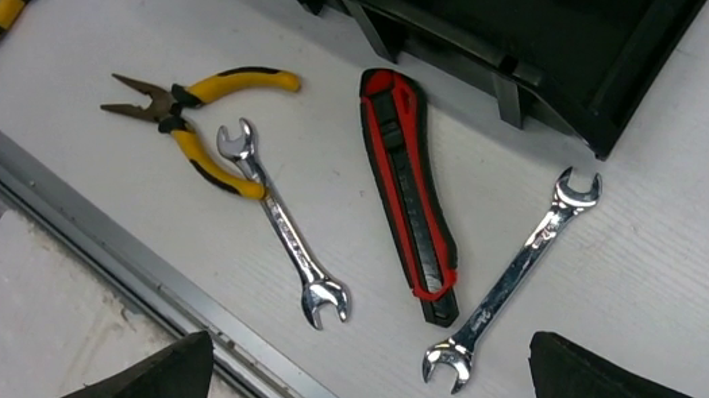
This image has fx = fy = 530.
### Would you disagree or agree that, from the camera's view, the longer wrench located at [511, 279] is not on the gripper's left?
Agree

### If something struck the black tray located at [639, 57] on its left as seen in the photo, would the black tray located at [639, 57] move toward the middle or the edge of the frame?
The edge

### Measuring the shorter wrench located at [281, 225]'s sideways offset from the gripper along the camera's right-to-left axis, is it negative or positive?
Positive

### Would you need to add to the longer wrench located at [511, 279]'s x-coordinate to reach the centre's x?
No

